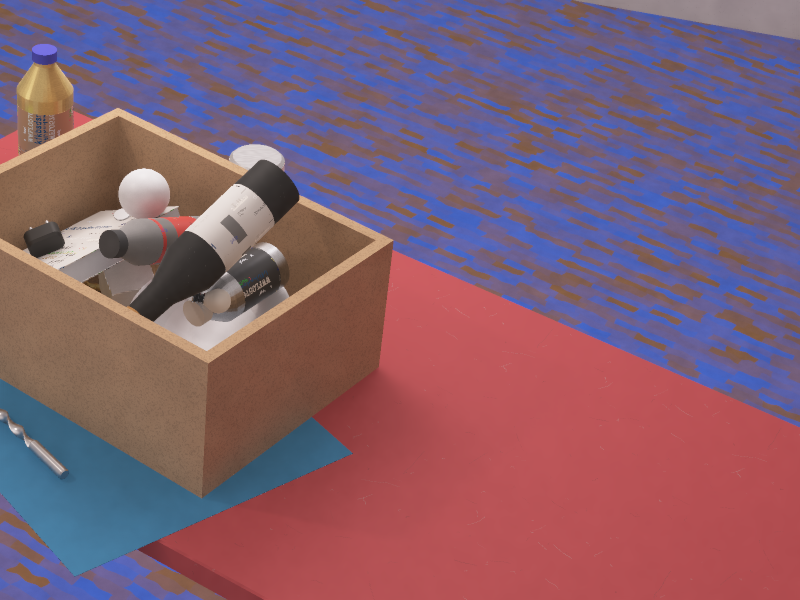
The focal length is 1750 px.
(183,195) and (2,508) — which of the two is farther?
(2,508)

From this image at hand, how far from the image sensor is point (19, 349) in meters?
1.84

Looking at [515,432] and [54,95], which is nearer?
[515,432]

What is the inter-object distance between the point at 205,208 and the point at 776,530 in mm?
728

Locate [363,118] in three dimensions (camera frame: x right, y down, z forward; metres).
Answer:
(-0.091, -0.450, 4.350)

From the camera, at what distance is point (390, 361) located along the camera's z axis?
197.9cm

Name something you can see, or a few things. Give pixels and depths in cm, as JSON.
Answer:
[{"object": "bulb", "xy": [214, 300], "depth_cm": 180.6}]

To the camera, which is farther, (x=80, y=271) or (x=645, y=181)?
(x=645, y=181)

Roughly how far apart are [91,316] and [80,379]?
8.8 cm

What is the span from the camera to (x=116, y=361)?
1.75 metres

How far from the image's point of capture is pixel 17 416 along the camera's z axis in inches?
72.19

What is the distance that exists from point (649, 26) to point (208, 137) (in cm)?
144.2

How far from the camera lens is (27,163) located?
6.337 ft

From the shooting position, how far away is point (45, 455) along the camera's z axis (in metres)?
1.77

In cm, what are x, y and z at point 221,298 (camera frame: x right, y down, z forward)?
(-18.4, -0.2, 180.7)

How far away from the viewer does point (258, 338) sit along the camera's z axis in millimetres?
1720

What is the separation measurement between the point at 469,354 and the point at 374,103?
8.143 ft

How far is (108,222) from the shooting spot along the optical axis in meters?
1.99
